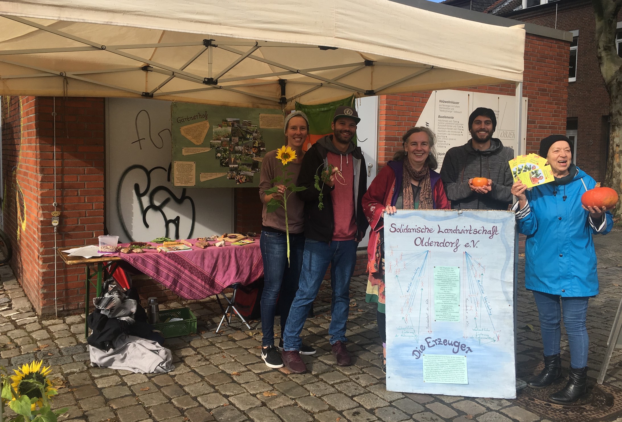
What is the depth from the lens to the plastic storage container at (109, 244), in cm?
488.7
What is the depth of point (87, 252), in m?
4.67
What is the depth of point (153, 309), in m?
4.93
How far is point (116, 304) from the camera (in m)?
4.27
